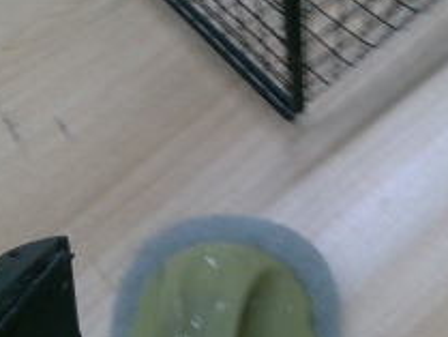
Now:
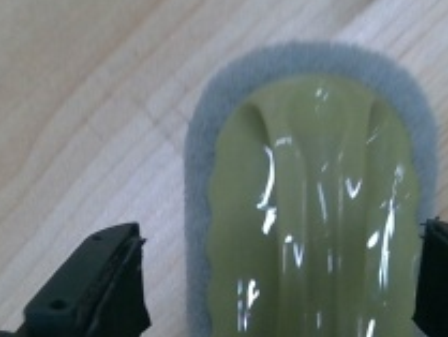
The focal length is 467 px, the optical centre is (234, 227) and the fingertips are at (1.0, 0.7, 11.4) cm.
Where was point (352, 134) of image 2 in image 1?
[228, 298]
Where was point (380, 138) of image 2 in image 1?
[270, 302]
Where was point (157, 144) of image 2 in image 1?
[104, 294]
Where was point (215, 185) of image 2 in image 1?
[133, 336]
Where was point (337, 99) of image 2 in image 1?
[226, 267]
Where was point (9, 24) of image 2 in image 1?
[2, 190]
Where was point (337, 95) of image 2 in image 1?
[229, 263]
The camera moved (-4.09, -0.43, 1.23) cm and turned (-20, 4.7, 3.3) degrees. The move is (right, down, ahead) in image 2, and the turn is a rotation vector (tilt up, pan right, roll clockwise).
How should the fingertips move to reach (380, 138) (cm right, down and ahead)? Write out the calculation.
Match in image 1: (270, 302)
Lens distortion: small
Without the rotation = (270, 302) rotated by (20, -4.7, -3.3) degrees = (231, 136)
Shift in x = 231 - 380 = -149 px
Pixels from centre = 231 - 234 = -3 px
Depth = (focal length * move right - pixels from centre * move ahead) / shift = (467 * (-4.09) - (-3) * 1.23) / (-149) = (-1910.03 - (-3.69)) / (-149) = -1906.34 / (-149) = 12.8 cm
Right of the camera = (x - centre x) * depth / focal length = (380 - 234) * 12.8 / 467 = 4.0 cm
Down from the camera = (y - centre y) * depth / focal length = (138 - 227) * 12.8 / 467 = -2.4 cm
Offset = (right, down, depth) - fingertips = (4.0, -2.4, 12.8) - (1.0, 0.7, 11.4) = (3.0, -3.1, 1.4) cm
Would the fingertips close on that exact spot? no
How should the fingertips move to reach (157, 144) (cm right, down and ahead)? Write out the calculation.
Match in image 1: (104, 294)
Lens distortion: small
Without the rotation = (104, 294) rotated by (20, -4.7, -3.3) degrees = (59, 138)
Shift in x = 59 - 157 = -98 px
Pixels from centre = 59 - 234 = -175 px
Depth = (focal length * move right - pixels from centre * move ahead) / shift = (467 * (-4.09) - (-175) * 1.23) / (-98) = (-1910.03 - (-215.25)) / (-98) = -1694.78 / (-98) = 17.3 cm
Right of the camera = (x - centre x) * depth / focal length = (157 - 234) * 17.3 / 467 = -2.9 cm
Down from the camera = (y - centre y) * depth / focal length = (144 - 227) * 17.3 / 467 = -3.1 cm
Offset = (right, down, depth) - fingertips = (-2.9, -3.1, 17.3) - (1.0, 0.7, 11.4) = (-3.9, -3.8, 5.9) cm
Would the fingertips close on that exact spot? no
